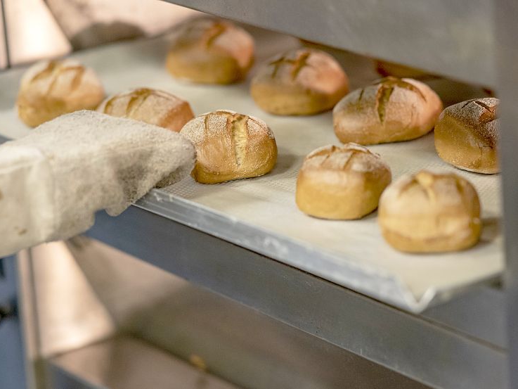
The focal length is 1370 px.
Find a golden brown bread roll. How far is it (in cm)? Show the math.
Location: (386, 112)
Edges: (333, 122), (440, 102)
Size in pixels = sqrt((440 - 333)^2 + (122 - 102)^2) = 109 px
Physical size ≈ 10.3 cm
Depth = focal length * physical size / size in pixels = 1370 * 10.3 / 109 = 129.5 cm
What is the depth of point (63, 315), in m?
1.64
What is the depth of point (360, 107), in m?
1.30
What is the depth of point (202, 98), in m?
1.49
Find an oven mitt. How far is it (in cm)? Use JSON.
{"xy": [54, 182], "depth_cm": 114.2}
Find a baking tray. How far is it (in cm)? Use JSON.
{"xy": [257, 198], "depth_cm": 117.8}
